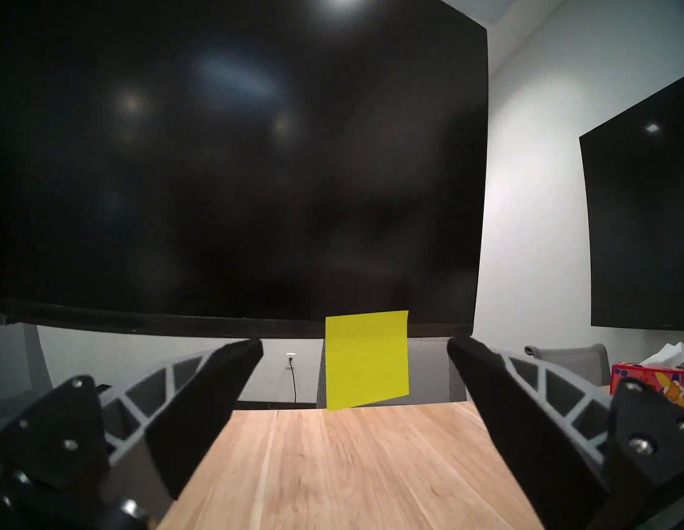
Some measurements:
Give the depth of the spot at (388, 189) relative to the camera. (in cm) The camera is 24.6 cm from the spot at (388, 189).
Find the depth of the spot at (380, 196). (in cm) Approximately 24.3 cm.
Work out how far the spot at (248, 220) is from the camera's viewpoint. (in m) The spot at (248, 220) sits about 0.202 m away.
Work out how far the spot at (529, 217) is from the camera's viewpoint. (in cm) Close to 182.1 cm.
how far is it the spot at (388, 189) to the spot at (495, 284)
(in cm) It's about 222.9 cm.
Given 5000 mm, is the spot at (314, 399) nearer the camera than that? Yes
